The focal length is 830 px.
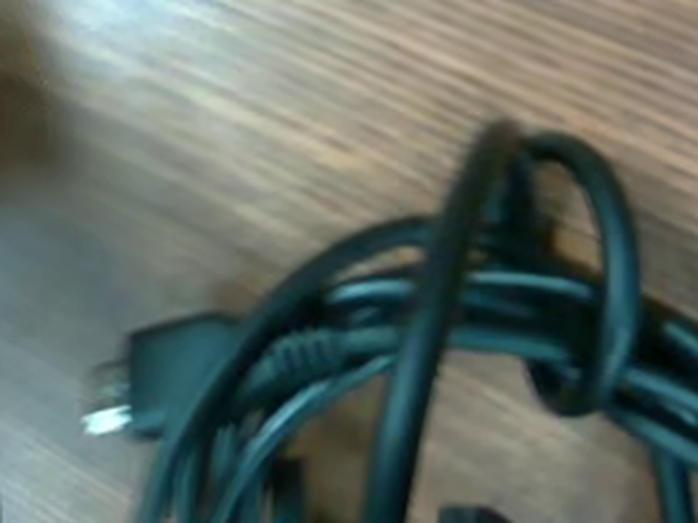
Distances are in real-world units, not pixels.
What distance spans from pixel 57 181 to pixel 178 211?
0.031 metres

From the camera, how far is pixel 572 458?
17.3 cm

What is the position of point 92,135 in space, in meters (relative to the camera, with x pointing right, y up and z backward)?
(-0.058, 0.028, -0.178)

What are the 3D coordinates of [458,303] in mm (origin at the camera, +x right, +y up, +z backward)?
(17, -7, -136)

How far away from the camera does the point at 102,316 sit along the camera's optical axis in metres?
0.186

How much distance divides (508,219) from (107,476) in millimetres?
111

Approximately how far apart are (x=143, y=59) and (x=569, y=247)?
0.313 ft

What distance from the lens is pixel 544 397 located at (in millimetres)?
159

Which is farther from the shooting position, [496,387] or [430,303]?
[496,387]

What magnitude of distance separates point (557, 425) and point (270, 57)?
3.71 inches

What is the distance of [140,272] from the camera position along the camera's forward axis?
0.182 m

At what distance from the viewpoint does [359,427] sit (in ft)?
0.585

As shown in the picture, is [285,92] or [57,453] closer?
[285,92]

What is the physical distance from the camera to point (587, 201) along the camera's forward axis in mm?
151

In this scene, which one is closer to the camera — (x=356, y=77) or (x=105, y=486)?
(x=356, y=77)

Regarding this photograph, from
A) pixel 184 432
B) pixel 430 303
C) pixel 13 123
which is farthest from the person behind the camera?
pixel 13 123

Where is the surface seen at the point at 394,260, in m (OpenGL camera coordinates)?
(0.008, 0.000, -0.170)

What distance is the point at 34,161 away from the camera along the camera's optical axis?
18.2 cm

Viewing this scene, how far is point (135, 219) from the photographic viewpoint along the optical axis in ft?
0.592

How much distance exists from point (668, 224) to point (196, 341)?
0.300 ft

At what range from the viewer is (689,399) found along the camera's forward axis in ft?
0.478

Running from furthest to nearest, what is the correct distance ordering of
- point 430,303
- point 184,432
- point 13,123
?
point 13,123 → point 184,432 → point 430,303

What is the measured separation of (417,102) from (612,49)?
3.6cm
